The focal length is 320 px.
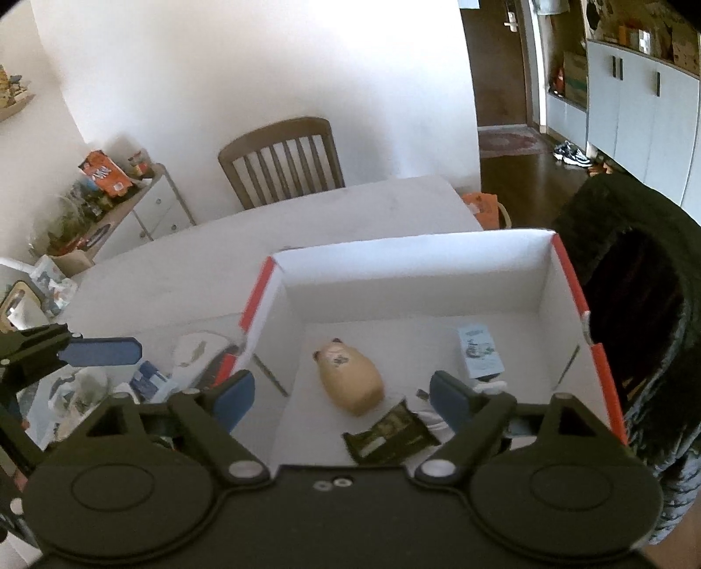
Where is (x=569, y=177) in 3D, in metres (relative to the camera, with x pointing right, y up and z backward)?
(1.570, 0.849, -1.757)

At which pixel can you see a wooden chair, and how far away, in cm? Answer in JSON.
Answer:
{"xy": [281, 162], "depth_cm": 120.3}

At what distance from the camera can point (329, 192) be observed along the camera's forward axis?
0.617 m

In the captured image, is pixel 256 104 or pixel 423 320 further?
pixel 256 104

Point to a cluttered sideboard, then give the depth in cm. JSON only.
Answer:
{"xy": [101, 206], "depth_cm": 102.6}

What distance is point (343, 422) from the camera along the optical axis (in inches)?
11.60

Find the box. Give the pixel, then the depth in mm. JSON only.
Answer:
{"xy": [394, 245], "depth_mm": 292}

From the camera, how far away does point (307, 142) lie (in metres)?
1.127

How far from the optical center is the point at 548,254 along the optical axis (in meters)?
0.259

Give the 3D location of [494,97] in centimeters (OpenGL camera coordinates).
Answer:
(133.6, 178.6, -225.3)

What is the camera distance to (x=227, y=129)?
3.600 ft

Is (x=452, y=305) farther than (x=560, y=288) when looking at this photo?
Yes

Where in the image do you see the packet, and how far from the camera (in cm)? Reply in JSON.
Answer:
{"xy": [390, 433], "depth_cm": 24.6}

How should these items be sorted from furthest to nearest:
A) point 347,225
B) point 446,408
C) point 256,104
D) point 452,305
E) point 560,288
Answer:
point 256,104
point 347,225
point 452,305
point 560,288
point 446,408

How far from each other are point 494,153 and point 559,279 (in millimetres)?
2388

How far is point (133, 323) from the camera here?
0.504 metres

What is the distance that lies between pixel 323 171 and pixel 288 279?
971 millimetres

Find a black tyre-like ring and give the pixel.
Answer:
(635, 307)

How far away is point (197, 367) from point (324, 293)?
20.3 cm

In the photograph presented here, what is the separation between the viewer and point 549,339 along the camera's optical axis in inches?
10.69

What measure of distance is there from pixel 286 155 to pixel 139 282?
31.54 inches

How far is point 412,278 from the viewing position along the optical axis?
12.43 inches
